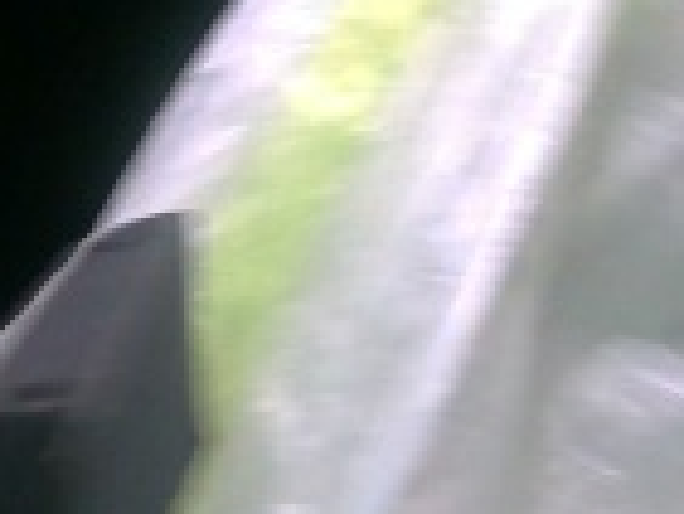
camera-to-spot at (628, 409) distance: 12 centimetres
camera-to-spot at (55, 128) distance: 154 centimetres
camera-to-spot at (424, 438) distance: 11 centimetres
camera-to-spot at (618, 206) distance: 13 centimetres
